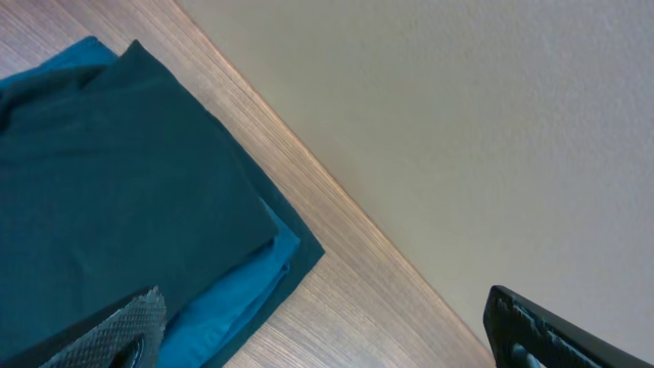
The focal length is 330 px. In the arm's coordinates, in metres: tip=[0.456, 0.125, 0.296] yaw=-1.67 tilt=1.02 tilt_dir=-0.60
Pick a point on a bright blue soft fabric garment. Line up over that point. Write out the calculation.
Bright blue soft fabric garment: pixel (209, 321)
Spot straight below the gripper: (128, 311)
Offset right in the picture ≈ 0.043 m
Offset up in the picture ≈ -0.008 m
Picture right, in the arm's axes = (cos(yaw), sin(yaw)) = (cos(-1.67), sin(-1.67)) = (-0.099, -0.995)
Picture up, in the arm's axes = (-sin(yaw), cos(yaw)) = (0.995, -0.099)
Move = offset right × picture right + offset up × picture up = 0.043 × (-0.099, -0.995) + (-0.008) × (0.995, -0.099) = (-0.012, -0.042) m
Target = tip + move = (0.456, 0.125) + (-0.012, -0.042) = (0.444, 0.083) m
Length of the move = √((-0.012)² + (-0.042)²) = 0.044 m
Lined up before the move (within 0.02 m)? 0.044 ≥ 0.02, so no
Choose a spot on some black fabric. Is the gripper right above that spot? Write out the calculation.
Black fabric: pixel (135, 214)
Spot straight below the gripper: (128, 311)
Offset right in the picture ≈ -0.032 m, ignoring height (the point only appears right of the landing spot because of the viewpoint)
Offset up in the picture ≈ 0.058 m
Picture right, in the arm's axes = (cos(yaw), sin(yaw)) = (cos(-1.67), sin(-1.67)) = (-0.099, -0.995)
Picture up, in the arm's axes = (-sin(yaw), cos(yaw)) = (0.995, -0.099)
Move = offset right × picture right + offset up × picture up = -0.032 × (-0.099, -0.995) + 0.058 × (0.995, -0.099) = (0.061, 0.026) m
Target = tip + move = (0.456, 0.125) + (0.061, 0.026) = (0.517, 0.151) m
Length of the move = √(0.061² + 0.026²) = 0.066 m
Lined up (within 0.02 m)? 0.066 ≥ 0.02, so no
